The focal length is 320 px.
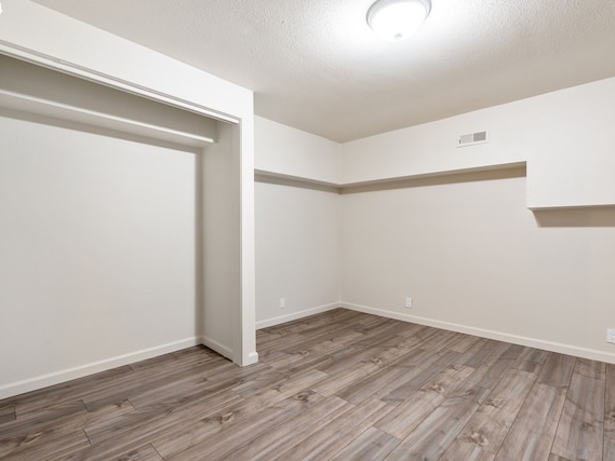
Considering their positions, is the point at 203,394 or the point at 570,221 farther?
the point at 570,221

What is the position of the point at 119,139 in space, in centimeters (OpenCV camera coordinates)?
(-173, -84, 289)

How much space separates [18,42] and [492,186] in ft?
14.1

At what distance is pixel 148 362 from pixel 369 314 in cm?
300

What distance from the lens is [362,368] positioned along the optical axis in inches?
113

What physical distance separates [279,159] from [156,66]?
181cm

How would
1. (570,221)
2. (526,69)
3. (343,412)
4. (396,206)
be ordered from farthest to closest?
1. (396,206)
2. (570,221)
3. (526,69)
4. (343,412)

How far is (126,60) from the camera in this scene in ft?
7.30

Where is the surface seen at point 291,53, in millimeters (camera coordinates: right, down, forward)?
(-125, -1351, 2425)

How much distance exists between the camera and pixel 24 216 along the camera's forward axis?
240 cm

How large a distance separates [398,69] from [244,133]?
4.74 ft

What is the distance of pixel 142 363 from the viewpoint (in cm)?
295

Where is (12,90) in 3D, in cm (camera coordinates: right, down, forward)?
(-204, -97, 215)

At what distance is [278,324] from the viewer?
167 inches

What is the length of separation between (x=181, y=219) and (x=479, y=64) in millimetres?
3067

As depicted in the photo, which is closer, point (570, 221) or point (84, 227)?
point (84, 227)

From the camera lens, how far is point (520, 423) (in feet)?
6.79

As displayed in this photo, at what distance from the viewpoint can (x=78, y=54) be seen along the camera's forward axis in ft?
6.58

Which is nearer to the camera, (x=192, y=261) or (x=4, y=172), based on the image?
(x=4, y=172)

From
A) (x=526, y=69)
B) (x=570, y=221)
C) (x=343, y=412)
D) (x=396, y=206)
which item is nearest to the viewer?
(x=343, y=412)

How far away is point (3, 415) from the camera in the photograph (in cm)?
209

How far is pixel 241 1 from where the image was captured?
73.9 inches

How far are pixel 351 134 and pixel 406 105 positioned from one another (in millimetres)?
1108
